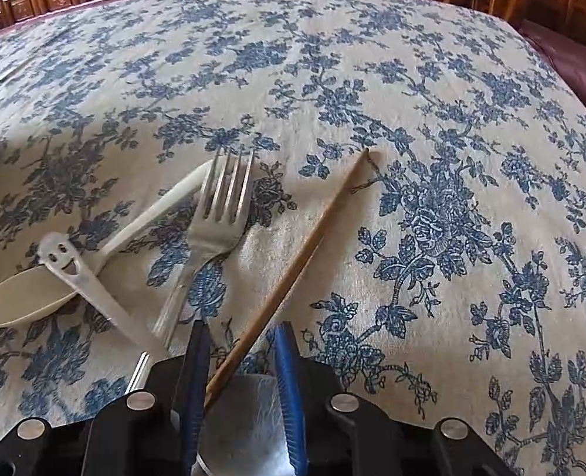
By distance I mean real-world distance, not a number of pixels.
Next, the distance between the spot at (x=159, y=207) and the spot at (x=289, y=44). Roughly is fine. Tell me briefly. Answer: I'd say 225 mm.
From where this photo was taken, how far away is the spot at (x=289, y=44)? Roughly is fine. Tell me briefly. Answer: 306 mm from the camera.
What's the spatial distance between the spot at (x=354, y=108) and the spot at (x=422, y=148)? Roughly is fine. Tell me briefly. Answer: About 56 mm, straight-line.
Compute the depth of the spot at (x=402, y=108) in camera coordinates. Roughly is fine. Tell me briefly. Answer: Depth: 239 mm.
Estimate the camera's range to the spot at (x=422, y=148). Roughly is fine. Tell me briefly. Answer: Depth: 212 mm.
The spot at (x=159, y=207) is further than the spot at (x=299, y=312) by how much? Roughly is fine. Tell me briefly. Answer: The spot at (x=159, y=207) sits 24 mm further back.
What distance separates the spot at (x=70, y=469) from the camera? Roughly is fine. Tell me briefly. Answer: Close to 55 mm.
